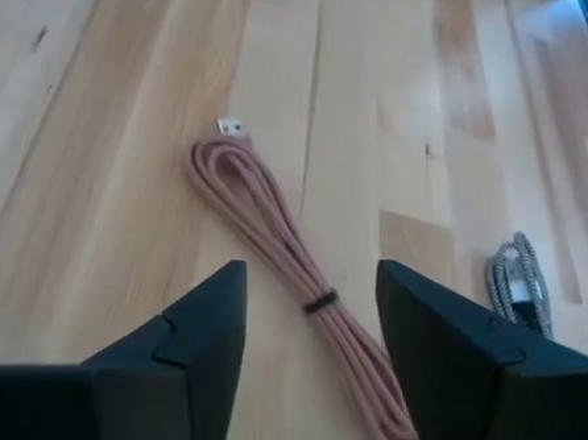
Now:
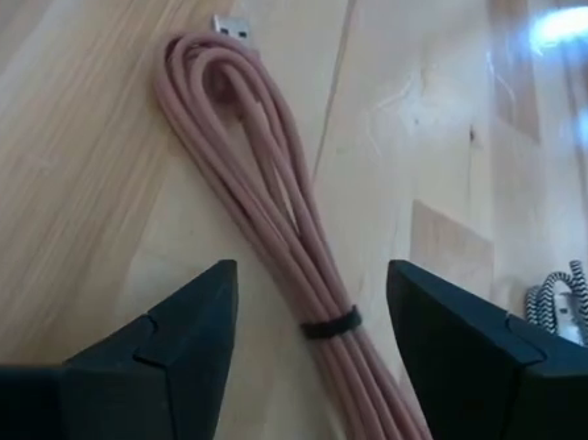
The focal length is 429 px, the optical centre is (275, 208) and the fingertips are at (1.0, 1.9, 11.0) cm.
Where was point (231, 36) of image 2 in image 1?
[230, 132]
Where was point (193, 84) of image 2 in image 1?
[211, 172]
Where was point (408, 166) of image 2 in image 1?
[373, 186]
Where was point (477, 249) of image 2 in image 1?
[439, 236]
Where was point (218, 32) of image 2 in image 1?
[222, 133]
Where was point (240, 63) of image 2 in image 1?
[238, 153]
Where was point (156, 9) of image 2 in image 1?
[181, 123]
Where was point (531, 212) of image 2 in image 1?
[490, 198]
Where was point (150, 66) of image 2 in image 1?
[183, 163]
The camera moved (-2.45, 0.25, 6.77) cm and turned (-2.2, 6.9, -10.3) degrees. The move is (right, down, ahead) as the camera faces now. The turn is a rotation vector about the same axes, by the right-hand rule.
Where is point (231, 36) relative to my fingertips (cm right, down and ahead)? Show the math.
Match in image 1: (230, 132)
Lens distortion: small
With the camera's turn undone = (230, 132) rotated by (2.2, -6.9, 10.3) degrees = (193, 102)
Shift in y = 102 − 36 = 66 px
Pixels from centre = 102 − 208 = -106 px
Depth = (focal length × move down − pixels from centre × move ahead) ÷ shift = (429 × 0.25 − (-106) × 6.77) ÷ 66 = (107.25 − (-717.62)) ÷ 66 = 824.87 ÷ 66 = 12.5 cm
Right of the camera = (x − centre x) × depth ÷ focal length = (231 − 275) × 12.5 ÷ 429 = -1.3 cm
Down from the camera = (y − centre y) × depth ÷ focal length = (36 − 208) × 12.5 ÷ 429 = -5.0 cm
Offset = (right, down, depth) − fingertips = (-1.3, -5.0, 12.5) − (1.0, 1.9, 11.0) = (-2.3, -6.9, 1.5) cm
Between the fingers? no
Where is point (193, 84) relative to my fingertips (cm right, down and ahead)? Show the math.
Match in image 1: (211, 172)
Lens distortion: small
With the camera's turn undone = (211, 172) rotated by (2.2, -6.9, 10.3) degrees = (166, 138)
Shift in y = 138 − 84 = 54 px
Pixels from centre = 138 − 208 = -70 px
Depth = (focal length × move down − pixels from centre × move ahead) ÷ shift = (429 × 0.25 − (-70) × 6.77) ÷ 54 = (107.25 − (-473.9)) ÷ 54 = 581.15 ÷ 54 = 10.8 cm
Right of the camera = (x − centre x) × depth ÷ focal length = (193 − 275) × 10.8 ÷ 429 = -2.1 cm
Down from the camera = (y − centre y) × depth ÷ focal length = (84 − 208) × 10.8 ÷ 429 = -3.1 cm
Offset = (right, down, depth) − fingertips = (-2.1, -3.1, 10.8) − (1.0, 1.9, 11.0) = (-3.1, -5.0, -0.2) cm
Between the fingers? no
